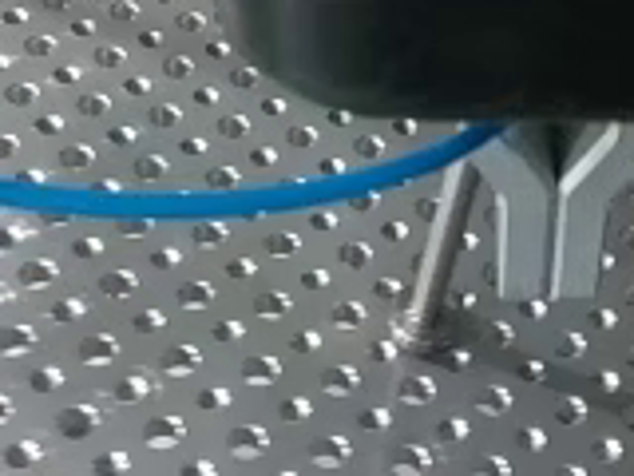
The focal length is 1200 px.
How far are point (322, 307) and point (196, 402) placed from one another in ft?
0.139

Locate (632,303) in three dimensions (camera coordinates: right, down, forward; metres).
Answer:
(0.089, 0.019, 0.336)

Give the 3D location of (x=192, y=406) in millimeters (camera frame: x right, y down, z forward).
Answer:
(-30, 41, 301)

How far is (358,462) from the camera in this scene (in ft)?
0.970

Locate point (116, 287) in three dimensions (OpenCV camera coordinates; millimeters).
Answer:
(-52, 13, 325)

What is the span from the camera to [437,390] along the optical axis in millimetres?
309

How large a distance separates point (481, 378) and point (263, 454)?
0.060 metres

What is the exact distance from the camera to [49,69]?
0.361m

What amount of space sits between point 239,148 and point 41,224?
5.9 centimetres

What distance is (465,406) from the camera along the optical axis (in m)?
0.307

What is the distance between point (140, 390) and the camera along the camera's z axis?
30.6 cm

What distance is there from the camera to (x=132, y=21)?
37.7 cm

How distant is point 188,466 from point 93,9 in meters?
0.155

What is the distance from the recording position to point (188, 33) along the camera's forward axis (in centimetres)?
37.6

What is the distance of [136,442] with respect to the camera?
295mm

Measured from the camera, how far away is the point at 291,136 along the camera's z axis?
0.358 meters

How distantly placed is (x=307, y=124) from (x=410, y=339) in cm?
7.9
